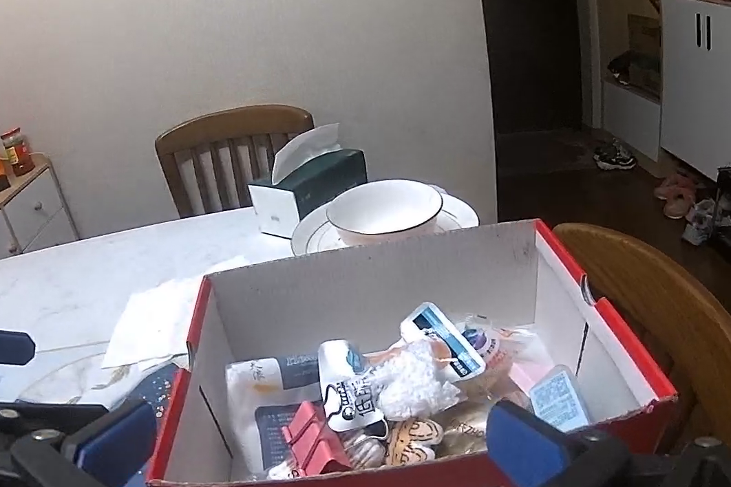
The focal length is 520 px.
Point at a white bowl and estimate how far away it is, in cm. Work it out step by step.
Pixel: (397, 208)
Edges: (329, 220), (443, 200)
Size in the image = sqrt((443 - 329)**2 + (220 - 200)**2) = 116 px
Physical size ~ 11.5 cm
Distance = focal length * physical size / size in the image = 520 * 11.5 / 116 = 51.6 cm
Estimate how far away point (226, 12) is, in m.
1.18
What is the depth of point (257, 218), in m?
0.75
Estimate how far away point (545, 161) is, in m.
2.54
